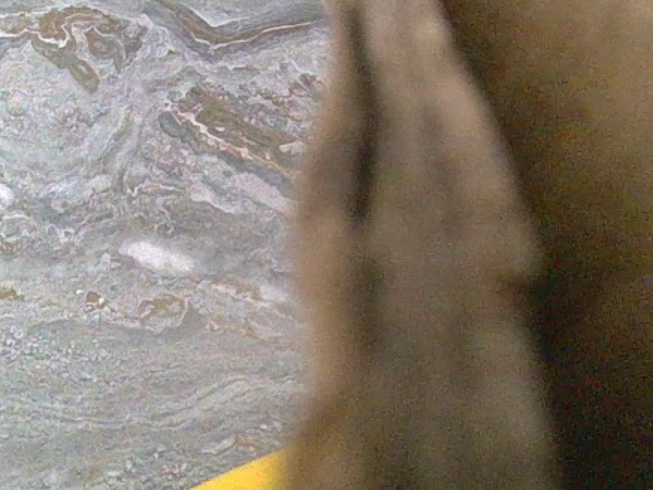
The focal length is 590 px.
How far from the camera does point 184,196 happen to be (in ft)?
0.96

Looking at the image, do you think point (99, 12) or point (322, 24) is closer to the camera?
point (99, 12)

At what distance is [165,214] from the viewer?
0.28 m

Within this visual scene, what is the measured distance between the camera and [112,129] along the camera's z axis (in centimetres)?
28.9

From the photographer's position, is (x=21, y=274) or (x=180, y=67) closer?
(x=21, y=274)

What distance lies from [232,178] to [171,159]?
3.2 cm

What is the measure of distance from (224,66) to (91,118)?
78 millimetres

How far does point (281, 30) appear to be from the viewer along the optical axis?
34.8cm

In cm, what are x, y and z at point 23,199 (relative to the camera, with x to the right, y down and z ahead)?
(-13.4, -2.0, 26.3)

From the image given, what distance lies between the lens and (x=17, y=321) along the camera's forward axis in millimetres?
247

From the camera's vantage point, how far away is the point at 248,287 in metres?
0.29

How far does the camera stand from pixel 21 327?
0.809 ft

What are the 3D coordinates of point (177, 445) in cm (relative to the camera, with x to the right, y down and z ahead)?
(-6.4, 8.6, 25.3)

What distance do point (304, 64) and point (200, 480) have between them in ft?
0.76

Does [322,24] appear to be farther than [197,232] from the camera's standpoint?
Yes

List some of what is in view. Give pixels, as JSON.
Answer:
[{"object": "blurred cardboard", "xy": [508, 257]}]

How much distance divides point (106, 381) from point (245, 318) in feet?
0.22

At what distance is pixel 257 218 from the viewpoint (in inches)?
11.90
